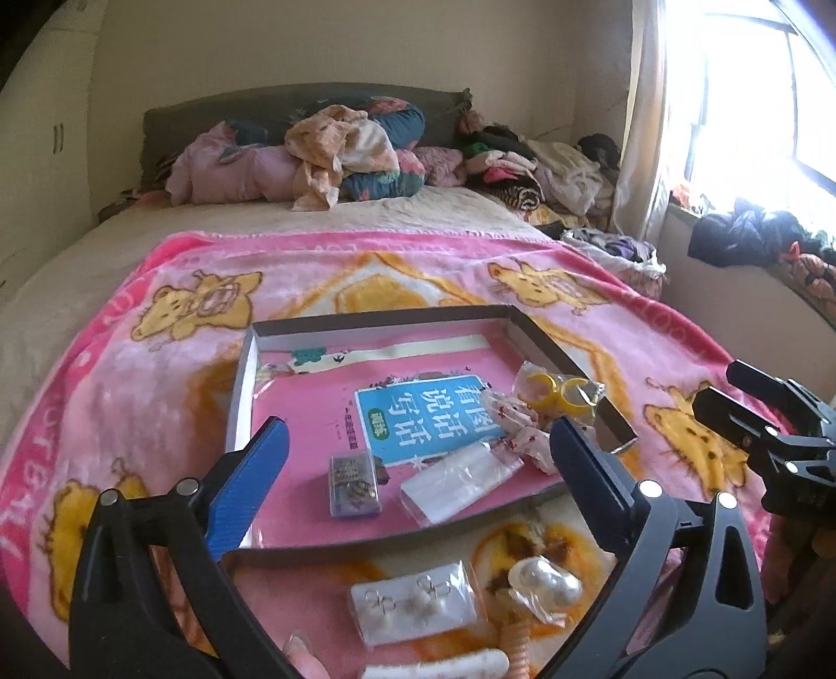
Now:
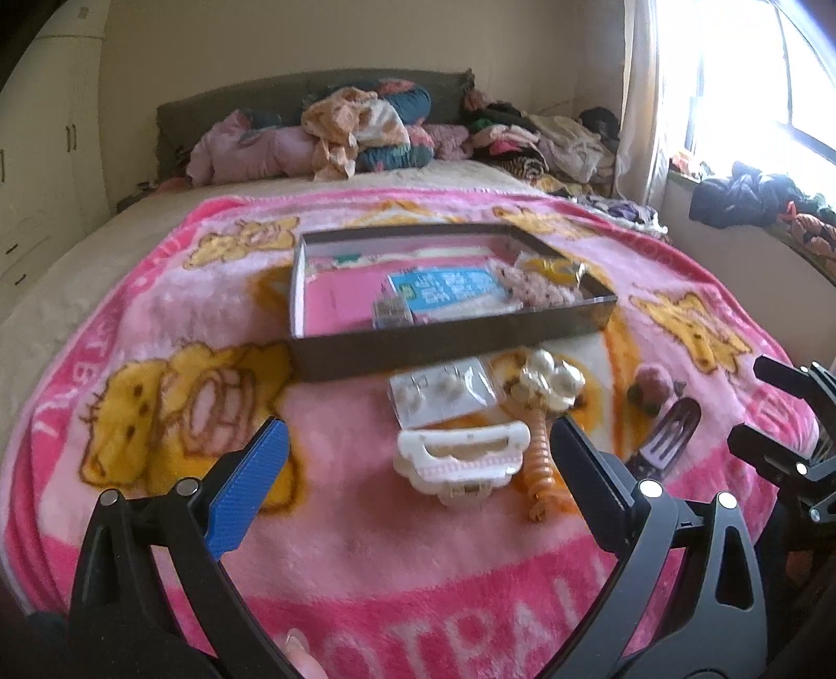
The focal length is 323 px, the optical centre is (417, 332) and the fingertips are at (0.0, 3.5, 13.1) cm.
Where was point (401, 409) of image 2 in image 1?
[364, 625]
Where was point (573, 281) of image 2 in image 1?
[587, 415]
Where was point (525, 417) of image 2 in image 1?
[507, 634]
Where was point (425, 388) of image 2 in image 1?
[391, 610]
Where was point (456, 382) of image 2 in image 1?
[429, 602]
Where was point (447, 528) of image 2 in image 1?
out of view
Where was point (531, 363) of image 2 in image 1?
[523, 575]
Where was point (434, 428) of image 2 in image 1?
[401, 657]
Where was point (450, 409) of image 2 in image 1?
[422, 627]
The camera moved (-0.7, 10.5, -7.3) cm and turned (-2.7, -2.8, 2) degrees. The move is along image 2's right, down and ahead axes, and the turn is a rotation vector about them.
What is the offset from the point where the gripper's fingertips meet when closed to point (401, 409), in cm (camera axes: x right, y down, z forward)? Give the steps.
Match in image 1: (364, 625)
Lens distortion: too large to triangulate
Depth by eye ~ 19.8 cm
Right of the camera ~ -1.0 cm
Down from the camera ~ 4.9 cm
Offset = (right, down, depth) - fingertips = (-1.0, 4.9, 19.8) - (0.0, 3.5, 13.1) = (-1.0, 1.4, 6.7) cm
Would closing now pinch that exact spot? no
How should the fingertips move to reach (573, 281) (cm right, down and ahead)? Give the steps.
Match in image 1: (587, 415)
Lens distortion: too large to triangulate
Depth by eye ~ 30.4 cm
Right of the camera ~ 16.2 cm
Down from the camera ~ -5.3 cm
Offset = (right, down, depth) - fingertips = (16.2, -5.3, 30.4) - (0.0, 3.5, 13.1) = (16.2, -8.8, 17.3) cm
Would closing now pinch that exact spot? no
